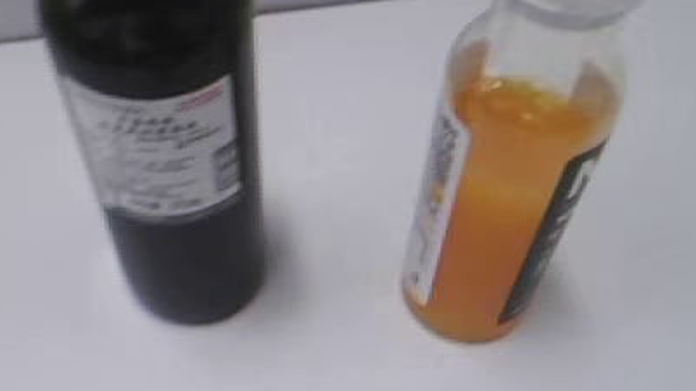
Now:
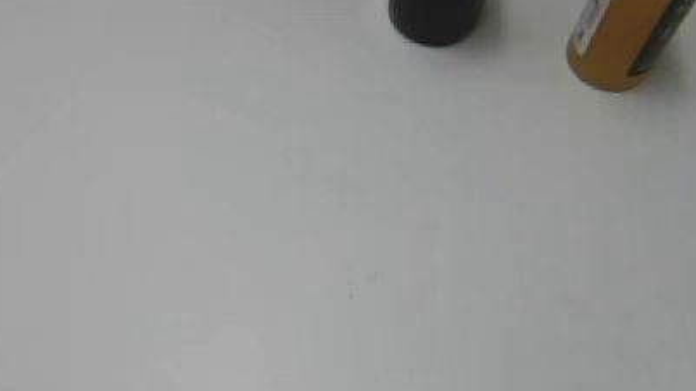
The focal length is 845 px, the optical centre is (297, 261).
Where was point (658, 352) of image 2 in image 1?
out of view
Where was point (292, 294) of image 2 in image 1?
out of view
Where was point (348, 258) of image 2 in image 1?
out of view
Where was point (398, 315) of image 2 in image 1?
out of view
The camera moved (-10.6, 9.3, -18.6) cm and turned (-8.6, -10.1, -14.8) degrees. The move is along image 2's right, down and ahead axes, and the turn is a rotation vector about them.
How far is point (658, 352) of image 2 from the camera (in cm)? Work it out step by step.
Match in image 1: out of view, so can't triangulate
Estimated depth: about 44.3 cm
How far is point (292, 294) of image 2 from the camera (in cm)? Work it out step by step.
Match in image 1: out of view, so can't triangulate
Estimated depth: about 45.8 cm
